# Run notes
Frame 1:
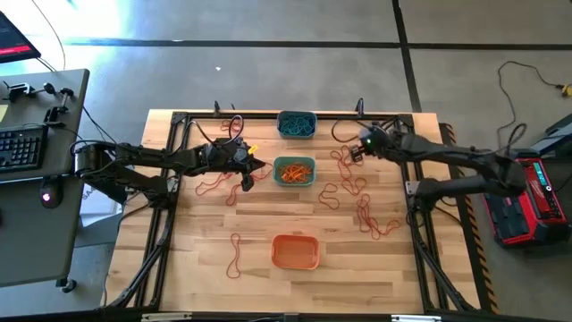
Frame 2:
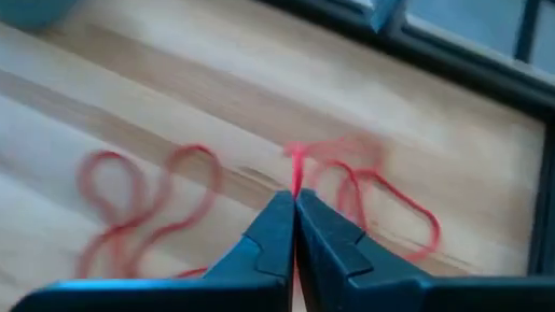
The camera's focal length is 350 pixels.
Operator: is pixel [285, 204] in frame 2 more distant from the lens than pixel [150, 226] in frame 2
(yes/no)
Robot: No.
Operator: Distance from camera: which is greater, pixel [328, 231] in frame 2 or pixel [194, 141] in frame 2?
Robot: Pixel [194, 141] in frame 2.
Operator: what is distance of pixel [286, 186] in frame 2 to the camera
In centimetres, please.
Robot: Roughly 21.6 cm.
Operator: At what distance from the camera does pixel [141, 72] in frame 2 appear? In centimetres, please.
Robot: Roughly 22.4 cm.
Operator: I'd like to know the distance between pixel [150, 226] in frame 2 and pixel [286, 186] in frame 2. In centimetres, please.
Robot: Roughly 8.3 cm.
